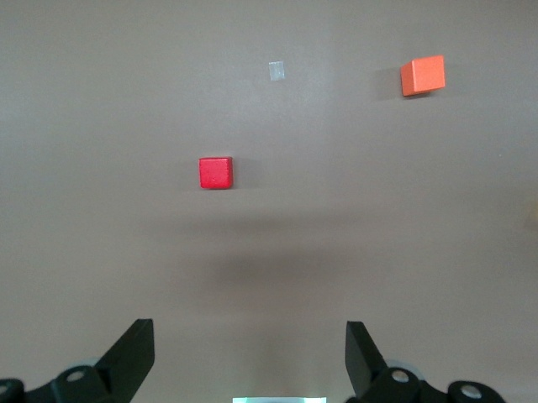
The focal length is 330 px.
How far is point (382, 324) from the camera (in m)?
0.637
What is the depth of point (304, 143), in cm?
57.1
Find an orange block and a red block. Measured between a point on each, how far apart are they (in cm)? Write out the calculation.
Orange block: at (423, 75), depth ≈ 50.7 cm
Red block: at (215, 168), depth ≈ 53.6 cm
Gap across the image ≈ 36.0 cm
Depth gap = 53.6 - 50.7 = 2.9 cm
Total distance = sqrt(gap across the image^2 + depth gap^2) = sqrt(36.0^2 + 2.9^2) = 36.1 cm
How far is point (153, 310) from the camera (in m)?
0.630
